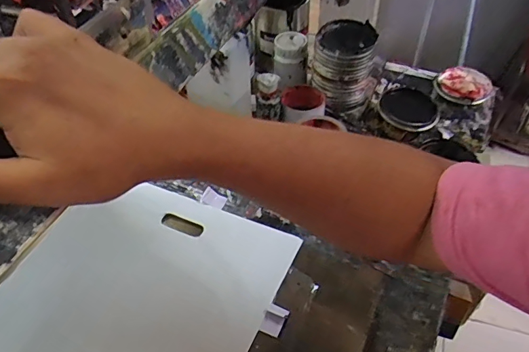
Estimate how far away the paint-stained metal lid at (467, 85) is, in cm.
86.9
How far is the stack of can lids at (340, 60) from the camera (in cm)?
80.9
